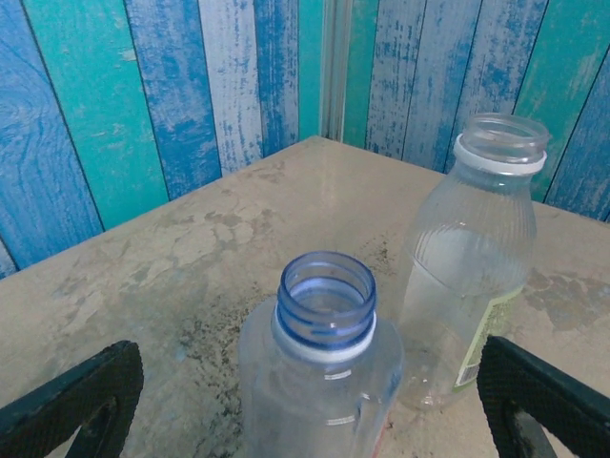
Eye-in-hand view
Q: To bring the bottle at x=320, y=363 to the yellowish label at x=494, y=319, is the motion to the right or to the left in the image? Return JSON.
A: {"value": "right"}
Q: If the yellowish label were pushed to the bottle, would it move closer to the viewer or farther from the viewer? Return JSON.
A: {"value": "closer"}
